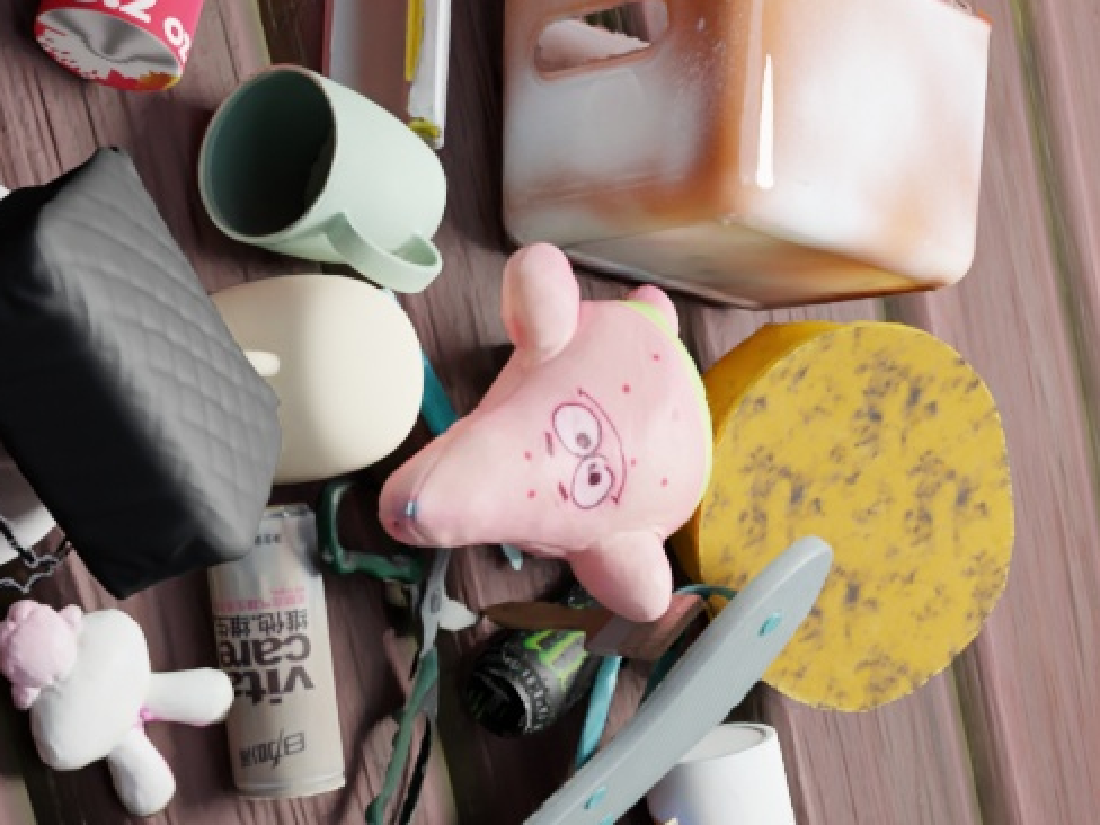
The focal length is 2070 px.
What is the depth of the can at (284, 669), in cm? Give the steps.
Edges: (271, 507), (303, 797)
True size parallel to the image plane ≈ 13.8 cm
Size in pixels = √((303 - 271)² + (797 - 507)²) = 292 px
Depth = focal length × true size / size in pixels = 2070 × 13.8 / 292 = 97.8 cm
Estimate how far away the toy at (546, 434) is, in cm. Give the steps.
Edges: (546, 243), (443, 550)
True size parallel to the image plane ≈ 15.8 cm
Size in pixels = √((546 - 443)² + (550 - 243)²) = 324 px
Depth = focal length × true size / size in pixels = 2070 × 15.8 / 324 = 100.9 cm
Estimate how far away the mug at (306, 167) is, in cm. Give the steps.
Edges: (203, 134), (445, 209)
True size parallel to the image plane ≈ 12.0 cm
Size in pixels = √((445 - 203)² + (209 - 134)²) = 253 px
Depth = focal length × true size / size in pixels = 2070 × 12.0 / 253 = 98.2 cm
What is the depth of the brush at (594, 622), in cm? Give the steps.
Edges: (484, 619), (703, 609)
True size parallel to the image plane ≈ 11.3 cm
Size in pixels = √((703 - 484)² + (619 - 609)²) = 219 px
Depth = focal length × true size / size in pixels = 2070 × 11.3 / 219 = 106.8 cm
